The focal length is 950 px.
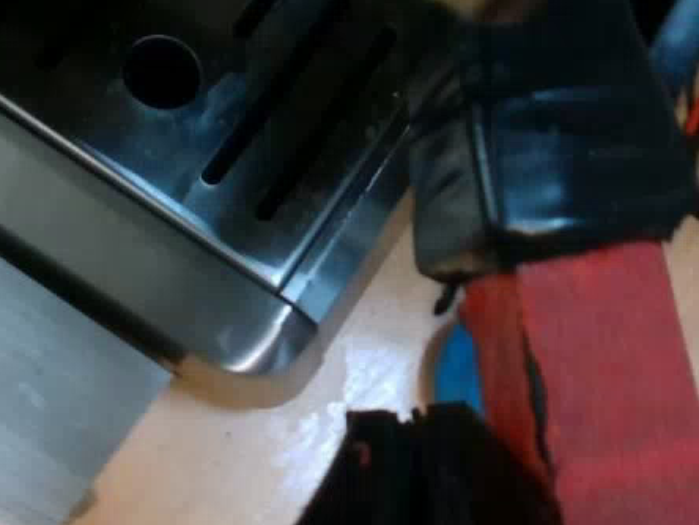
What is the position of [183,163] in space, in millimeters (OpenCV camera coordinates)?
(-41, -25, 238)

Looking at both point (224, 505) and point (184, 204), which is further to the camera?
point (224, 505)

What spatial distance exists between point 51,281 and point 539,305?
156mm

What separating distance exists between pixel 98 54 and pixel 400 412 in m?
0.139

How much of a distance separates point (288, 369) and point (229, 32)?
0.088 metres

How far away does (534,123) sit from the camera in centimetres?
11.1

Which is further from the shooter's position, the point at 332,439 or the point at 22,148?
the point at 332,439

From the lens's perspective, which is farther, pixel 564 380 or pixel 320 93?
pixel 320 93

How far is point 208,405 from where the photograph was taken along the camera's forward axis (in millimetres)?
285

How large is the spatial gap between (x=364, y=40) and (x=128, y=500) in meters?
0.145

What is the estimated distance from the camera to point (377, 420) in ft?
0.370

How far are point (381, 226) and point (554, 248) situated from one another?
14.6 centimetres

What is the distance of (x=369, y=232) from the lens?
0.251 metres

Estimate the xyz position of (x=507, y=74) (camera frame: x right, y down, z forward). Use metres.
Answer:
(0.019, -0.022, 0.112)

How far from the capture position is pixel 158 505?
0.905 ft

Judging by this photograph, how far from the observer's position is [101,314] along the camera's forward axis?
0.775ft

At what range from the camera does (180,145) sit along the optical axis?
23.9cm

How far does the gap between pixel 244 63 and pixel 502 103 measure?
14.7 cm

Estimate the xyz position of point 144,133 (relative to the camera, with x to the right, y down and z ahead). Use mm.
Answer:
(-50, -32, 237)

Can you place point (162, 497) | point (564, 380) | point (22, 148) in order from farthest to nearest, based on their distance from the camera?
point (162, 497)
point (22, 148)
point (564, 380)

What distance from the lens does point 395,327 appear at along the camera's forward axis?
30.4 centimetres

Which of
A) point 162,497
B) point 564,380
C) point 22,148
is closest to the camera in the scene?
point 564,380

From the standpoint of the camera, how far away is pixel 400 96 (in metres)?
0.258
